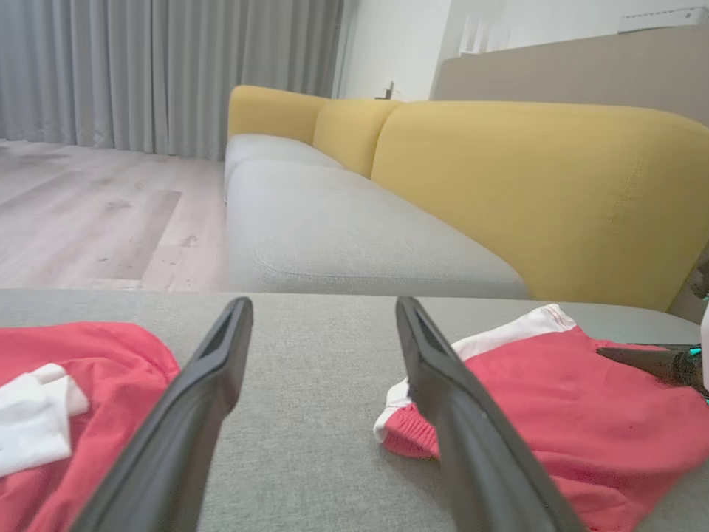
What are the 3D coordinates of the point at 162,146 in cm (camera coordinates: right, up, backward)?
(-177.6, 111.0, -324.4)

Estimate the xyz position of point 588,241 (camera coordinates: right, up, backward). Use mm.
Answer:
(433, 45, -700)

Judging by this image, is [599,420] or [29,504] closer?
[29,504]

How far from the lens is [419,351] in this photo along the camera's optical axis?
86mm

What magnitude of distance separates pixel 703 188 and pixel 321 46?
3.44 meters

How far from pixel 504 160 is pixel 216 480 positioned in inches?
36.14

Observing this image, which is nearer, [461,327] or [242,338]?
[242,338]

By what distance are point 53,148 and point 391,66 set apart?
2671 mm

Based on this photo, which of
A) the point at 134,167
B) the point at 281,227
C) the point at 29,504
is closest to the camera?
the point at 29,504

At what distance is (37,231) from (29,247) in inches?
6.83

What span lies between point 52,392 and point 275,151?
171.4cm

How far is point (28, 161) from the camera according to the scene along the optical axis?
220.0 centimetres

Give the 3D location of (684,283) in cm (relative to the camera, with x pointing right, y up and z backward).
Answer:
(69.8, -3.7, -79.2)

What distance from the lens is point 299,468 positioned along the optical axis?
0.639 ft

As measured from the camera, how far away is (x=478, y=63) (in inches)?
60.62

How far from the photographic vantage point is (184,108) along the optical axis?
3.19m

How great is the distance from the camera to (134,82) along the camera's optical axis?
2.97 m

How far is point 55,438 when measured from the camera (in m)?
0.15

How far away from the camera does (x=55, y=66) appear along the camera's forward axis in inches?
107.82

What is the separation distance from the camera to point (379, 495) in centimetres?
18.9

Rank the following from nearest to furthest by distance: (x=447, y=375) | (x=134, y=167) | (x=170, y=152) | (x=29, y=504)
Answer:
(x=447, y=375) < (x=29, y=504) < (x=134, y=167) < (x=170, y=152)

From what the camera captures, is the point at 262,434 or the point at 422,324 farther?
the point at 262,434

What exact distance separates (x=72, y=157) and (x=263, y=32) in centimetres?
192.4
